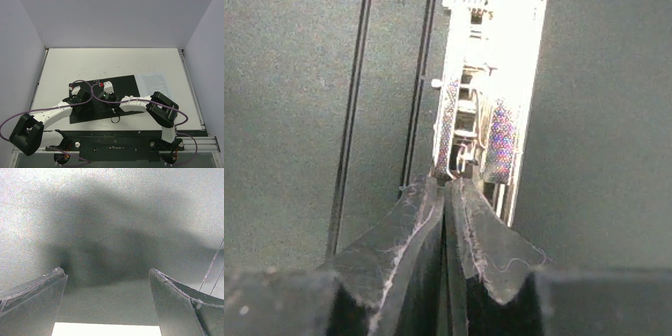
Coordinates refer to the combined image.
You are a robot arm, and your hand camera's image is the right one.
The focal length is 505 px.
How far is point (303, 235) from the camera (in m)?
0.157
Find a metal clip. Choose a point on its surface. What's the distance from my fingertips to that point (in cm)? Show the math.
Where the fingertips would meet: at (442, 187), depth ≈ 14.9 cm
Metal clip: at (497, 22), depth ≈ 15.2 cm
Forward = object depth - fingertip depth = 15.2 - 14.9 = 0.3 cm
Right of the fingertips ≈ 1.7 cm
Down from the fingertips ≈ -4.9 cm
Total distance = √(forward² + right² + down²) = √(0.3² + 1.7² + (-4.9)²) = 5.2 cm
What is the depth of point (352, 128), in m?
0.156
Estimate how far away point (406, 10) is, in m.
0.155
